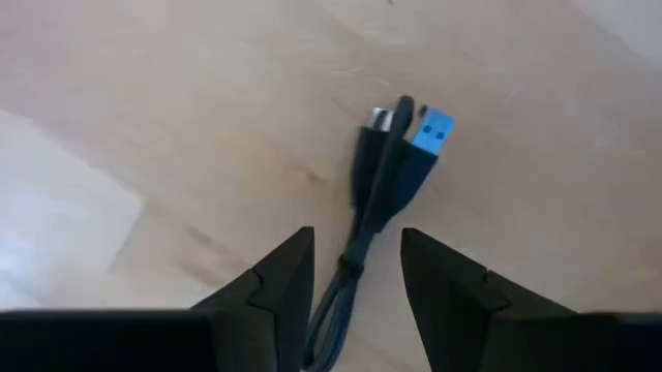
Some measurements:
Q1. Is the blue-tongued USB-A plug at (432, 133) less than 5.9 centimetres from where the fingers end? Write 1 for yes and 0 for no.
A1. 1

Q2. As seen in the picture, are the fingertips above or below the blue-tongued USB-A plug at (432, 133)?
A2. below

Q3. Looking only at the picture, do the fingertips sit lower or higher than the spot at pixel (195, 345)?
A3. higher

